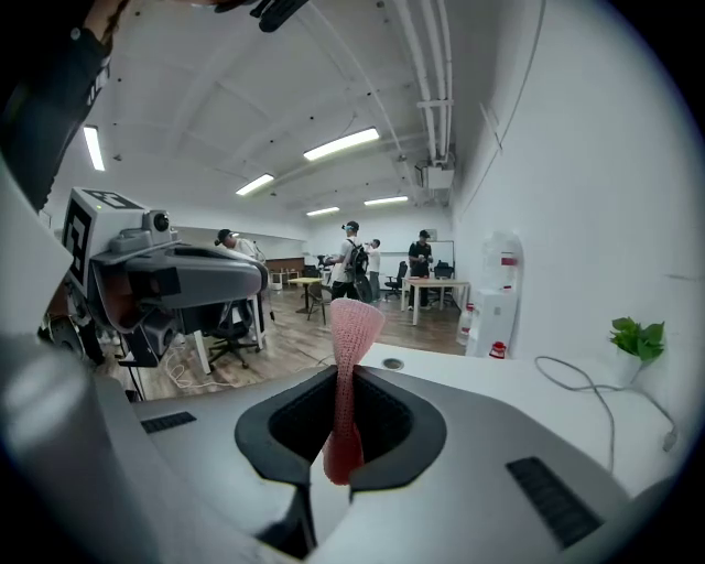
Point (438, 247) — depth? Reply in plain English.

Approximately 429.1 cm.

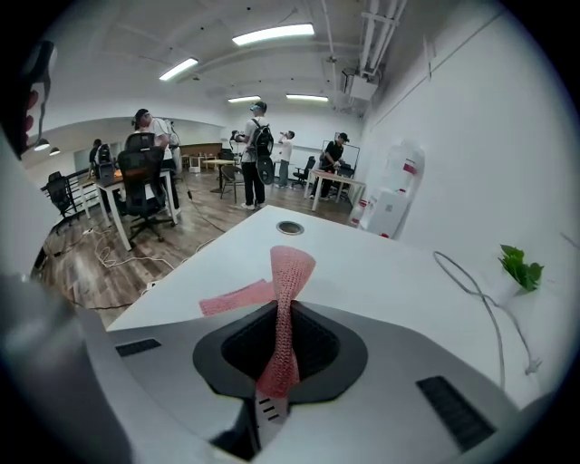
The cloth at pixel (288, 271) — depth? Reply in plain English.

Approximately 11.6 cm.

